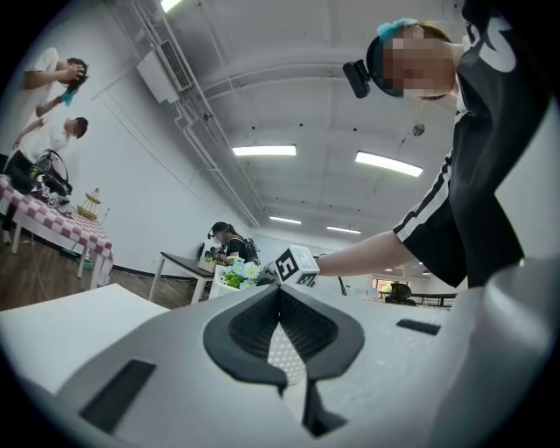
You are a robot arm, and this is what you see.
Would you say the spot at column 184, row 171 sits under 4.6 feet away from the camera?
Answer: No
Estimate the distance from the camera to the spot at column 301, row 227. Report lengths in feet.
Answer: 18.6 feet
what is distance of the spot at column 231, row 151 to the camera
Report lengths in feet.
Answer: 10.1 feet
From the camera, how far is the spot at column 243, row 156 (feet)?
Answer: 11.3 feet
